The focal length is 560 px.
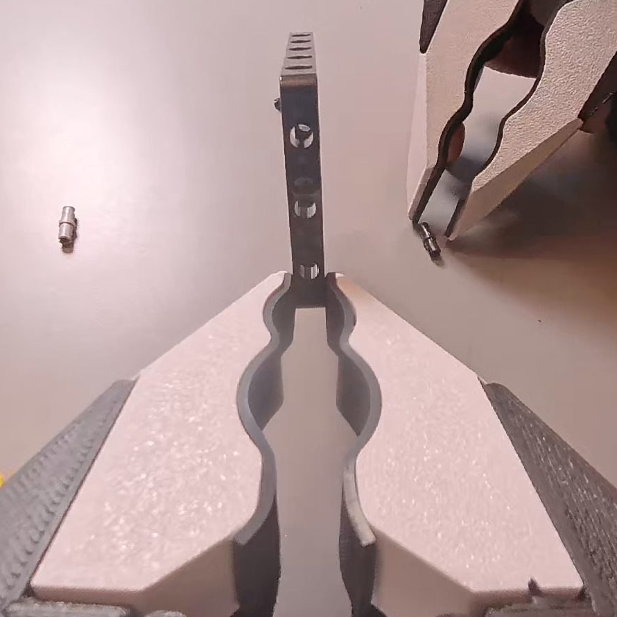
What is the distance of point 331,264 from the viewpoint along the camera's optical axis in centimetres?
22.9

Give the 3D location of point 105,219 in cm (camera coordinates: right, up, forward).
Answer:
(-8.1, 3.5, 22.7)

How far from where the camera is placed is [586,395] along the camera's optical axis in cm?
20.7

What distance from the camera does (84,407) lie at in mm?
180

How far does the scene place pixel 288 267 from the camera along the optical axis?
0.225 meters

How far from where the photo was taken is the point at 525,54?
0.244m

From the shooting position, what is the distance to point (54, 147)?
9.72 inches

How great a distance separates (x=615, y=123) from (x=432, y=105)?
0.461ft

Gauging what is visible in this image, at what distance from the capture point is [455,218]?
0.770 ft

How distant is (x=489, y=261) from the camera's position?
0.241 meters

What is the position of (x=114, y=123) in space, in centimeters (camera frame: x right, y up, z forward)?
(-8.9, 8.4, 26.1)

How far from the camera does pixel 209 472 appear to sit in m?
0.078

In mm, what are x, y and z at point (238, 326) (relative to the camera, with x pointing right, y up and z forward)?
(-14, -4, 111)
